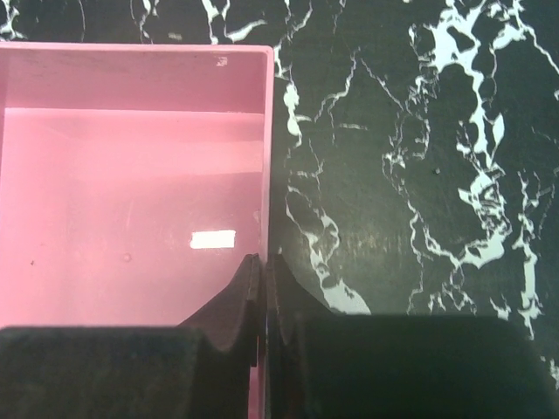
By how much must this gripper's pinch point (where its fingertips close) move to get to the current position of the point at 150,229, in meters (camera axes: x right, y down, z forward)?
(-0.056, -0.009, 0.050)

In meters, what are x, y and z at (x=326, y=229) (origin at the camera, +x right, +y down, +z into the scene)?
(0.025, 0.011, 0.207)

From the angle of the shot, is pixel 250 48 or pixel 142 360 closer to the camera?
pixel 142 360

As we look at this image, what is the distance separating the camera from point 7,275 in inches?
7.70

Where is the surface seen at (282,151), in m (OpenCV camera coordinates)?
(0.001, -0.032, 0.209)

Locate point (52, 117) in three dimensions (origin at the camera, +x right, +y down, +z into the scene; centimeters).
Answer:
(-12.2, -5.0, 20.0)

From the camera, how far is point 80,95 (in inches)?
7.17

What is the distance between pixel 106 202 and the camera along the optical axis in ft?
0.653

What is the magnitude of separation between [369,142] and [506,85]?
8.4 centimetres

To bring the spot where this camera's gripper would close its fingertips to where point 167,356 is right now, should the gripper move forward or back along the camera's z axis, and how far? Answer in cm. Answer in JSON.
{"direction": "back", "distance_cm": 11.7}

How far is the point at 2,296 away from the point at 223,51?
0.174 metres

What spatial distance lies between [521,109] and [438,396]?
0.233 meters

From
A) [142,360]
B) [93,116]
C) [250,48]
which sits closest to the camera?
[142,360]

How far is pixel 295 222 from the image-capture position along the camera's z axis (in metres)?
0.206

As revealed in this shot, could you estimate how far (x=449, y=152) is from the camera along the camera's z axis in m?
0.212

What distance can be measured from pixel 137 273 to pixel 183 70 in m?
0.108

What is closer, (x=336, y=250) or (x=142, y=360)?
(x=142, y=360)

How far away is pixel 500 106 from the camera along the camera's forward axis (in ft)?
0.703

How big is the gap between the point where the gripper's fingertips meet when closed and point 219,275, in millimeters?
56

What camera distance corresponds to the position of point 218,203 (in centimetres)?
20.1

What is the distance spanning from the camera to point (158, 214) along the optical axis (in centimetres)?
20.0

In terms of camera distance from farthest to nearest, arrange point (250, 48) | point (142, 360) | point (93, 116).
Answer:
point (93, 116)
point (250, 48)
point (142, 360)

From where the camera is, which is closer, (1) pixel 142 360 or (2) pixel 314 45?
(1) pixel 142 360

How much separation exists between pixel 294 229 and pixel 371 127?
0.071 metres

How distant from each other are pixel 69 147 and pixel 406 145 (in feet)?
0.602

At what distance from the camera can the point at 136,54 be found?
13.9cm

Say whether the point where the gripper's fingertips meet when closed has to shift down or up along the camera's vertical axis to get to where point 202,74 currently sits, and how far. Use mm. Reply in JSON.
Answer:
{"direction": "up", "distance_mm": 75}
